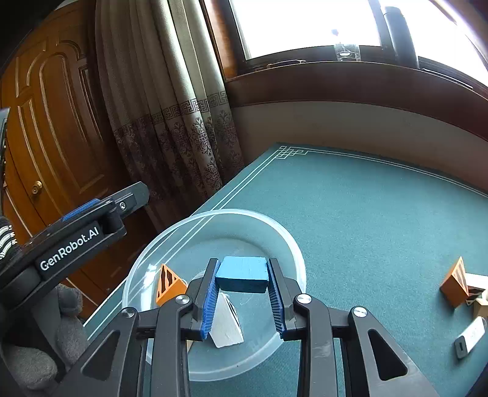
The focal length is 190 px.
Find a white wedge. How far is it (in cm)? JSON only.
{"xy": [227, 321], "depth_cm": 15.8}
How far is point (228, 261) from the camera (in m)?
0.121
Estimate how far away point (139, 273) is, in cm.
22.6
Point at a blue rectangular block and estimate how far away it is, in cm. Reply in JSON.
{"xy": [242, 275], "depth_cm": 10.4}
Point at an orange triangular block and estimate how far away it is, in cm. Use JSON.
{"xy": [169, 284], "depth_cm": 19.4}
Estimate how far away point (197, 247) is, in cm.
27.7
